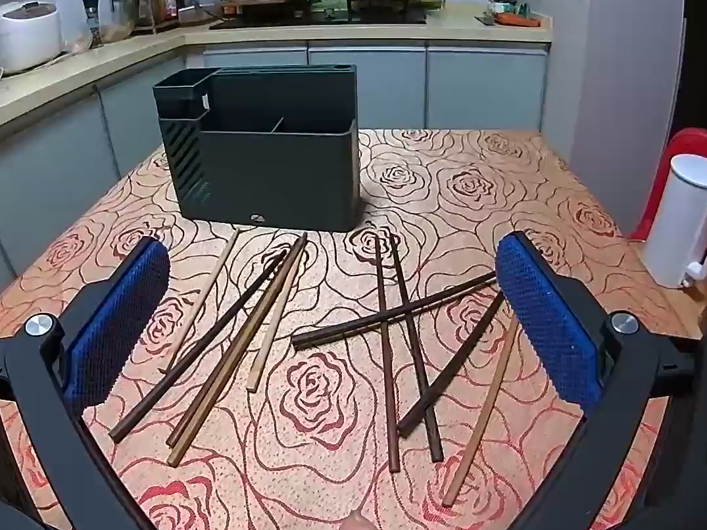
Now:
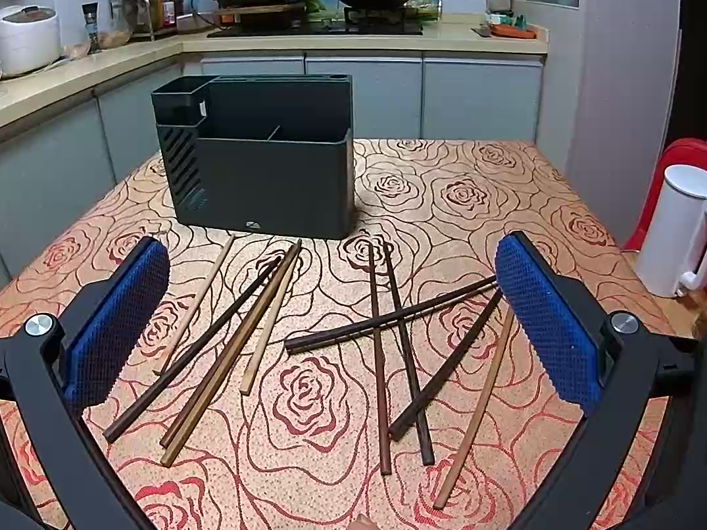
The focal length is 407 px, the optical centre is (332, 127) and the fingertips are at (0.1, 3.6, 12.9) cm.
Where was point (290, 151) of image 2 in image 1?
[294, 143]
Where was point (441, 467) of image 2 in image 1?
[450, 464]
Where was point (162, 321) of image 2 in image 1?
[167, 317]
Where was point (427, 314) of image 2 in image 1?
[434, 308]
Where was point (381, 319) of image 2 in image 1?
[388, 313]
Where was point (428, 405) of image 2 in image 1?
[437, 400]
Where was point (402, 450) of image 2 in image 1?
[411, 446]
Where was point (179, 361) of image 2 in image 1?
[184, 358]
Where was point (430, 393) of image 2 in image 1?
[438, 388]
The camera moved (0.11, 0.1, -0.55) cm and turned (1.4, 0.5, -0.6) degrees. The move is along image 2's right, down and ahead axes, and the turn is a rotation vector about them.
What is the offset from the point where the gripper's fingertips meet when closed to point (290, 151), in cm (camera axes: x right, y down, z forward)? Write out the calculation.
Same point in image 1: (294, 143)
Lens distortion: small
Without the rotation = (294, 143) rotated by (-1.4, -0.5, 0.6) degrees = (290, 153)
Disparity in y = 153 - 151 = 2 px, too small to triangulate
Estimated depth ~ 39.2 cm
Right of the camera = (x - centre x) * depth / focal length = (290 - 332) * 39.2 / 407 = -4.0 cm
Down from the camera = (y - centre y) * depth / focal length = (151 - 127) * 39.2 / 407 = 2.3 cm
From the fingertips = (right, down, depth) - fingertips = (-4.0, 2.3, 39.2) - (0.1, 3.6, 12.9) = (-4.1, -1.3, 26.3) cm
Would the fingertips close on that exact spot? no
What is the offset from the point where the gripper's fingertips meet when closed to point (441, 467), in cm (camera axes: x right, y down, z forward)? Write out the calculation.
Same point in image 1: (450, 464)
Lens distortion: large, but it has little effect on this depth
Without the rotation = (450, 464) rotated by (-1.4, -0.5, 0.6) degrees = (445, 481)
Disparity in y = 481 - 467 = 14 px
Pixels from centre = 481 - 127 = 354 px
Depth = (focal length * move down - pixels from centre * move ahead) / disparity = (407 * 0.1 - 354 * (-0.55)) / 14 = (40.7 - (-194.7)) / 14 = 235.4 / 14 = 16.8 cm
Right of the camera ~ 6.4 cm
Down from the camera ~ 19.9 cm
From the fingertips = (right, down, depth) - fingertips = (6.4, 19.9, 16.8) - (0.1, 3.6, 12.9) = (6.3, 16.3, 3.9) cm
Would the fingertips close on that exact spot? no
